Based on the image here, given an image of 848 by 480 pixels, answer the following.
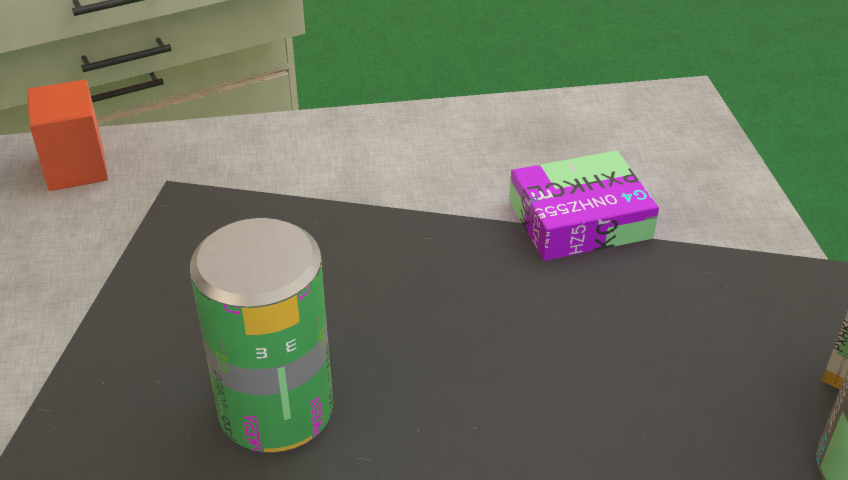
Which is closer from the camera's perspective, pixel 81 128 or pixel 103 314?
pixel 103 314

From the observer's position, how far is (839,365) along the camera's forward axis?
61.8 centimetres

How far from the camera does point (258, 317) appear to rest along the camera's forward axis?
51.8 cm

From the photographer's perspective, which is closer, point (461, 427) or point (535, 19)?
point (461, 427)

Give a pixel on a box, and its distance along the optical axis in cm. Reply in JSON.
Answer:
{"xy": [582, 205], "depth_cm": 71.3}

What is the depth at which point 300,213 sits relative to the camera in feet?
2.46

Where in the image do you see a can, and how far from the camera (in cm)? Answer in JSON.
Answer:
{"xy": [264, 332], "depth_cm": 52.5}

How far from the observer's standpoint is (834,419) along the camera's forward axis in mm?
556

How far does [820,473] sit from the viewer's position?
1.886ft

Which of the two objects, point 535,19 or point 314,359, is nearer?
point 314,359

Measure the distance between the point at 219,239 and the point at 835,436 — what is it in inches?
13.25

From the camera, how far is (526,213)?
729 millimetres

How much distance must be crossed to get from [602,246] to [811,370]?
157mm

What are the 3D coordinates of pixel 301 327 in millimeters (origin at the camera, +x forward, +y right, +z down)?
(536, -62, 44)

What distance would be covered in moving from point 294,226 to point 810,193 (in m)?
1.64

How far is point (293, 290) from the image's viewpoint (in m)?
0.52

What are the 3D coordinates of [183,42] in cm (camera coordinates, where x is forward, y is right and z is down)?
(161.6, -36.7, -30.1)

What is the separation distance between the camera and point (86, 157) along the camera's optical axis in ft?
2.50

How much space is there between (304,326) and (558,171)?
0.890ft
